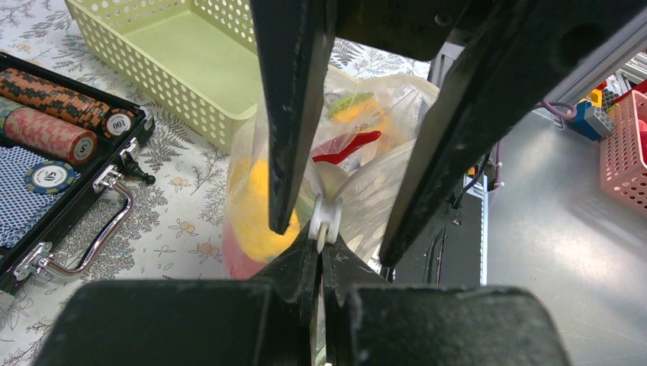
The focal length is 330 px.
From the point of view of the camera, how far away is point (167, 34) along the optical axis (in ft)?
1.73

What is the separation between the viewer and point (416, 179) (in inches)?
3.60

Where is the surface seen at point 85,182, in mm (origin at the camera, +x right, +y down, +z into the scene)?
(-240, -4, 325)

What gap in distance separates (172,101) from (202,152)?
76mm

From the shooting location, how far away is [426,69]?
69.2 cm

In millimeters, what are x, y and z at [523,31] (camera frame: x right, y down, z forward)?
(39, -31, 64)

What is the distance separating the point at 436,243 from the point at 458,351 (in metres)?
0.45

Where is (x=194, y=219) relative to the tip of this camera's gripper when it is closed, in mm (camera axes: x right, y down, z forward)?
(-147, 19, 225)

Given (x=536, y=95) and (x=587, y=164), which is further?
(x=587, y=164)

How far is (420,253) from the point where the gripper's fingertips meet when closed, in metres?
0.32

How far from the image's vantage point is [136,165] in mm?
372

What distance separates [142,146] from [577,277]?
632mm

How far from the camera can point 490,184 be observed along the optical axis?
544mm

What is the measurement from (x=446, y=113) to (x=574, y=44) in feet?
0.09

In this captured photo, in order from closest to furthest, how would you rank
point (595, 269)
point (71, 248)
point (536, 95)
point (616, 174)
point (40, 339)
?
1. point (536, 95)
2. point (40, 339)
3. point (71, 248)
4. point (595, 269)
5. point (616, 174)

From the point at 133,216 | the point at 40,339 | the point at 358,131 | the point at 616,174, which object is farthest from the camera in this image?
the point at 616,174

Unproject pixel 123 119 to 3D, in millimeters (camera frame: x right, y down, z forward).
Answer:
(-241, -81, 390)

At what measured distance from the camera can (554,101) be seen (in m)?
0.73

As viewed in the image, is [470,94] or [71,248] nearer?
[470,94]

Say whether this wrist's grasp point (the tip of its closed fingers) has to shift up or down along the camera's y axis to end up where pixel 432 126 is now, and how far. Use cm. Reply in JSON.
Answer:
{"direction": "up", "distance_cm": 3.5}

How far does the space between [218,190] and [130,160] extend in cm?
10.1

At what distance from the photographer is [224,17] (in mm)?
546

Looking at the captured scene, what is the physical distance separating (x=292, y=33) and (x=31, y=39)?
22.58 inches

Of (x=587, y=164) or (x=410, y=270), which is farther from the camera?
(x=587, y=164)

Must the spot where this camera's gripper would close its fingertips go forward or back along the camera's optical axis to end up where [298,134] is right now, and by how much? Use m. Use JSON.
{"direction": "back", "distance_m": 0.060}

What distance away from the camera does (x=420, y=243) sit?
44.1 centimetres

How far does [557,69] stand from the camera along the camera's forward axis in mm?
67
